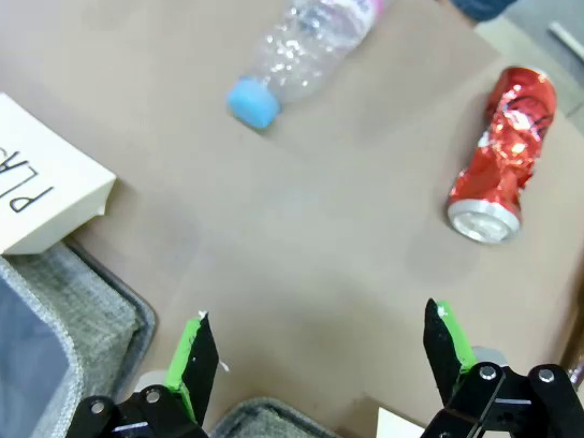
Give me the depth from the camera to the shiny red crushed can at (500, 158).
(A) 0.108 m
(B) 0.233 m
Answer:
B
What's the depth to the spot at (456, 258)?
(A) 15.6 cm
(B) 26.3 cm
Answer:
B
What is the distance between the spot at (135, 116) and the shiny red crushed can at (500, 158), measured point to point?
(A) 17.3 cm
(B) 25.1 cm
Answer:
B
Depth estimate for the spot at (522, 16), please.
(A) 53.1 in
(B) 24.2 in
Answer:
A
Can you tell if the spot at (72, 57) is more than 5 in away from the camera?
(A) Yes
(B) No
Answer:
A
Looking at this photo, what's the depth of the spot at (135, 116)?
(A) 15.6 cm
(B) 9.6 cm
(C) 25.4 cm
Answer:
C
